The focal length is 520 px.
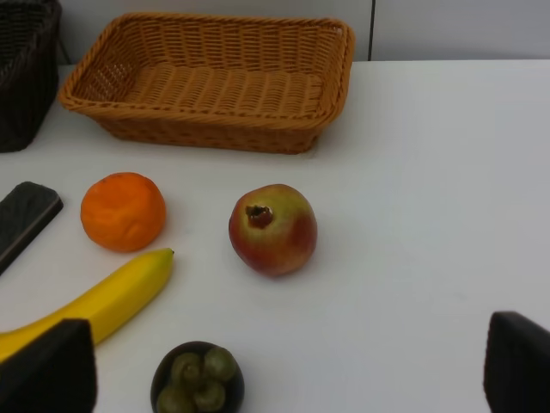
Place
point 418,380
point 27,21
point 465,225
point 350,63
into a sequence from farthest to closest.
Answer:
point 27,21 → point 350,63 → point 465,225 → point 418,380

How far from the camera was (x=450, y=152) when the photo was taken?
1.770ft

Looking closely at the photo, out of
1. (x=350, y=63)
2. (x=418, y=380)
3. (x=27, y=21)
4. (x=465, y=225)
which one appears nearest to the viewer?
(x=418, y=380)

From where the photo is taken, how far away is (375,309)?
0.425m

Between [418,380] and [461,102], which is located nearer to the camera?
[418,380]

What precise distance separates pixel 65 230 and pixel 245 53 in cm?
30.8

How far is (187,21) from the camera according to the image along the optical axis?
0.642 metres

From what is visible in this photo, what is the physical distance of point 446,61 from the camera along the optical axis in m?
0.648

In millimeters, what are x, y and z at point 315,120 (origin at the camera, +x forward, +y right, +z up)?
(484, 40, 83)

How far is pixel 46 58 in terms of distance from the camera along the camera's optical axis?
1.995 ft

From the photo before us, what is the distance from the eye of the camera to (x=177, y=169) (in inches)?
21.84

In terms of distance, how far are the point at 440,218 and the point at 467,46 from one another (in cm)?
29.1

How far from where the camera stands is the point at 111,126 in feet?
1.846

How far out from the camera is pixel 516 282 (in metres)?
0.432

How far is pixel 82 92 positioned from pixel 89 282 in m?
0.221

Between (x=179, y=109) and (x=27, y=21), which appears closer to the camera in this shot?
(x=179, y=109)

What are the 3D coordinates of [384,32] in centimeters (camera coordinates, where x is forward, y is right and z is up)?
(65.9, 14.0, 22.4)

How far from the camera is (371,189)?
0.513m

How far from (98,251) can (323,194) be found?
22.2cm

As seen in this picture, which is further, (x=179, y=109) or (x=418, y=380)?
(x=179, y=109)

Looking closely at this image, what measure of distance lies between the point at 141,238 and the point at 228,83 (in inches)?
10.49

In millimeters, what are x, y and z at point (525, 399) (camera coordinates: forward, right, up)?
(95, 46, -34)

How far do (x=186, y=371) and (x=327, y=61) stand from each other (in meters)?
0.418
